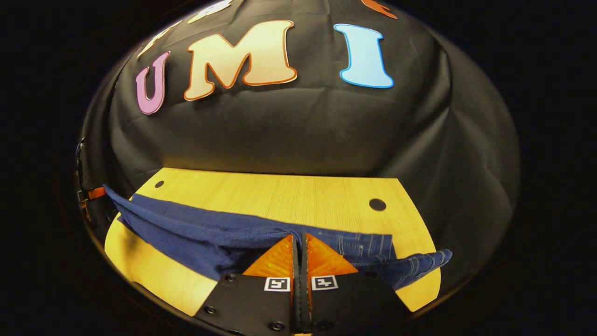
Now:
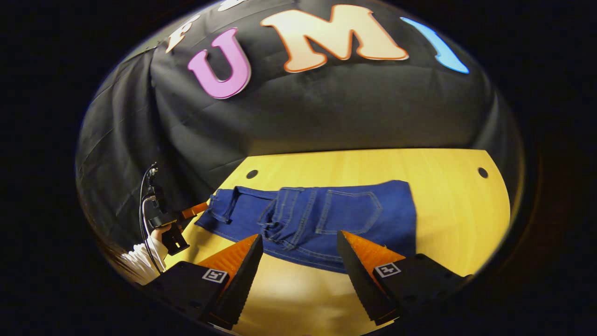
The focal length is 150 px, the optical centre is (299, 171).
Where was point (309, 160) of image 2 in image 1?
[199, 180]
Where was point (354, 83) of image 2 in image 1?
[236, 109]
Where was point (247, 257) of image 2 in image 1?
on the gripper
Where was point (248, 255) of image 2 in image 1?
on the gripper
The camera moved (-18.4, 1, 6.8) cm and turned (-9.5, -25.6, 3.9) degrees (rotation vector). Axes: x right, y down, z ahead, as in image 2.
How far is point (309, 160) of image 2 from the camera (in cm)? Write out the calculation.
Same point in image 1: (199, 180)
Lens distortion: too large to triangulate
Depth by eye ≈ 57.4 cm
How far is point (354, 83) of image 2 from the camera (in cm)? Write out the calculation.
Same point in image 1: (236, 109)
Lens distortion: too large to triangulate
Depth by eye ≈ 33.4 cm
